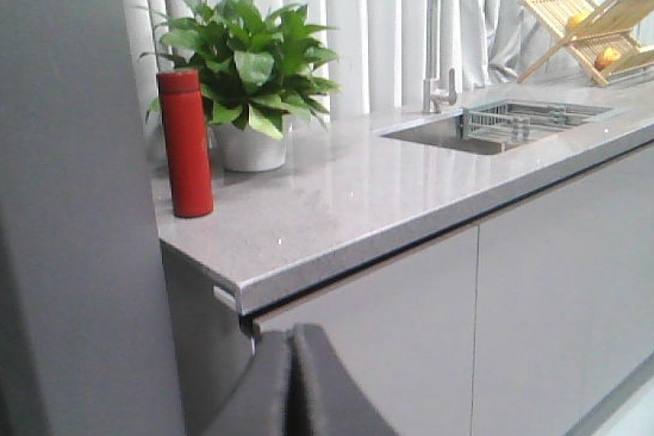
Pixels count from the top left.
**how long the tall red cylindrical flask is, in metres? Number only.**
0.24

**What's the grasp width for the tall red cylindrical flask, in metres? Number only.**
0.06

**Distance between the curved tap located at (433, 39) and the white pot located at (253, 151) please
In metres, please. Number only.**
0.85

**Guess how far the curved tap is from the lens. In metres, please. Number only.**
1.74

**Which is farther from the spot the photo was taken from, the white pot or the wooden dish rack?**
wooden dish rack

